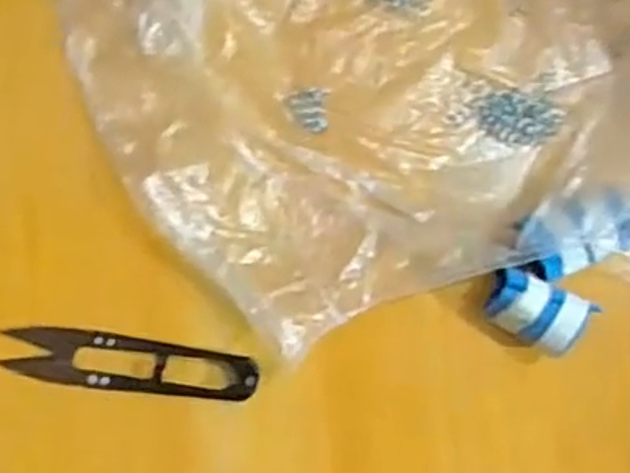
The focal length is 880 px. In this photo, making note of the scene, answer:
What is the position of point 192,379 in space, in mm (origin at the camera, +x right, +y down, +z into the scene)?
(-50, 58, 364)

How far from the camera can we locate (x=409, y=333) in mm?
370

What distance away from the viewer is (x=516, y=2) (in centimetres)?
38.2

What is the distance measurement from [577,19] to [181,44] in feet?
0.567

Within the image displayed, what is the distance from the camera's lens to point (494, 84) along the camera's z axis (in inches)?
14.90

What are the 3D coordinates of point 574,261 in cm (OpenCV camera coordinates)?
(10.5, 1.0, 35.6)

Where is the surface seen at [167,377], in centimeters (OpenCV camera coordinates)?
(-6.0, 5.7, 36.3)

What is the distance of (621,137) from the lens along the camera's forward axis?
357 mm

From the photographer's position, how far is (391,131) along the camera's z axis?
1.240 feet

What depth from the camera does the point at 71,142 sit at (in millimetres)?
366

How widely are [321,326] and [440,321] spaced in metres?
0.053

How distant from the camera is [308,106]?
37.2 centimetres

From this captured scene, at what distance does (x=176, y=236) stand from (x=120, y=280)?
0.029 metres

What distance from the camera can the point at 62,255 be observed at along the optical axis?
361mm

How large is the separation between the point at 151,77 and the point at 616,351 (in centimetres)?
22.9

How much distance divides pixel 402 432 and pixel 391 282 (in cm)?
6.3

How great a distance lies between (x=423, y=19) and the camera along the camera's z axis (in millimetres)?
378

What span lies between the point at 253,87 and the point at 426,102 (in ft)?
0.245
